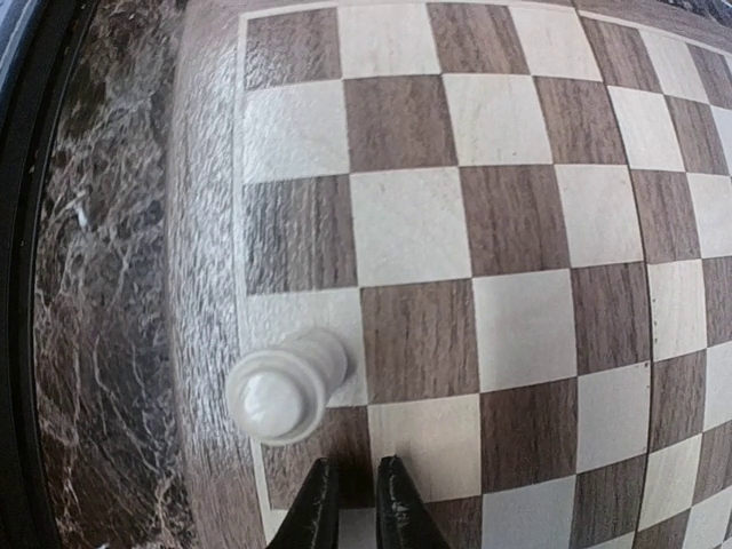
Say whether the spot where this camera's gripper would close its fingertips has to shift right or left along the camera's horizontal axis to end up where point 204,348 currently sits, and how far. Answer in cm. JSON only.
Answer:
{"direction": "left", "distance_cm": 4.2}

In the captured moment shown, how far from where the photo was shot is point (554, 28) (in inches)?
4.15

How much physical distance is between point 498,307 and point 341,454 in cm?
5.7

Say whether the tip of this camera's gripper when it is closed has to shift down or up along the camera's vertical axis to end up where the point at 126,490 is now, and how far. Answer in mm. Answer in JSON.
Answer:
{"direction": "down", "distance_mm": 32}

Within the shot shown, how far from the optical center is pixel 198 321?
101mm

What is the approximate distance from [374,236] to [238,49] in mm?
75

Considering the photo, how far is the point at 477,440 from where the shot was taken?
96 millimetres

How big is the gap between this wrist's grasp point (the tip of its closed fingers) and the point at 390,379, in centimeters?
2.7

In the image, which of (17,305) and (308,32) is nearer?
(308,32)

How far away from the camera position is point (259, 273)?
0.101m

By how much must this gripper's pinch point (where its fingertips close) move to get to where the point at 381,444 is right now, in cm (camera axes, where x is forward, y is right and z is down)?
(0.3, 0.6, -0.8)

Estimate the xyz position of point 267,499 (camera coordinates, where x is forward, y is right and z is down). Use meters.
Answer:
(0.096, -0.025, 0.063)

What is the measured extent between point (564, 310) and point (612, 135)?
60 millimetres

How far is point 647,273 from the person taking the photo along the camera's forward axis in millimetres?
98

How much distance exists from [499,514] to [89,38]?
0.846 feet

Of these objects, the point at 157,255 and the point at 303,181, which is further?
the point at 157,255

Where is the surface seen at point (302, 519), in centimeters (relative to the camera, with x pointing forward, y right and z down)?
(6.4, -1.0, 4.7)

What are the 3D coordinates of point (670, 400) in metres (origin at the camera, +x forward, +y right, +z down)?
(0.094, 0.102, 0.041)

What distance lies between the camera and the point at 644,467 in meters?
0.092

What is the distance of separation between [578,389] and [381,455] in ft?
0.191

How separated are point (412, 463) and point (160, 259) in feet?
0.348

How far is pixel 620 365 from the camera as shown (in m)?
0.096

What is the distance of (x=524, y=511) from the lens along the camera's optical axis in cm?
9.3

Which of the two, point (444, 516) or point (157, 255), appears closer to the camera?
point (444, 516)

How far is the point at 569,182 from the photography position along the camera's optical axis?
0.101 meters
